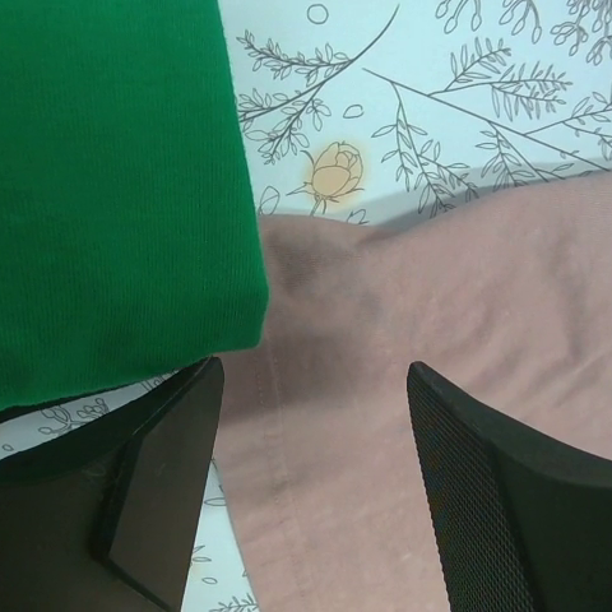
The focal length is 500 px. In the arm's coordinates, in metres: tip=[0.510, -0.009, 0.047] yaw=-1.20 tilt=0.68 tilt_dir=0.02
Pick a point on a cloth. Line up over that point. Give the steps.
Cloth: at (570, 300)
Going straight down, the gripper lands at: (288, 341)
Error right in the image: about 0.106 m
Error up in the image: about 0.013 m
Image right, in the arm's axes = (cos(yaw), sin(yaw)) = (cos(-1.20), sin(-1.20)) = (0.362, -0.932)
Image up, in the arm's axes = (-sin(yaw), cos(yaw)) = (0.932, 0.362)
Move = error right * image right + error up * image up = 0.106 * (0.362, -0.932) + 0.013 * (0.932, 0.362) = (0.050, -0.094) m
Goal = tip + move = (0.510, -0.009) + (0.050, -0.094) = (0.560, -0.103) m
Distance to move = sqrt(0.050^2 + (-0.094)^2) = 0.106 m
Lined up to begin with (within 0.02 m)? 0.106 >= 0.02, so no
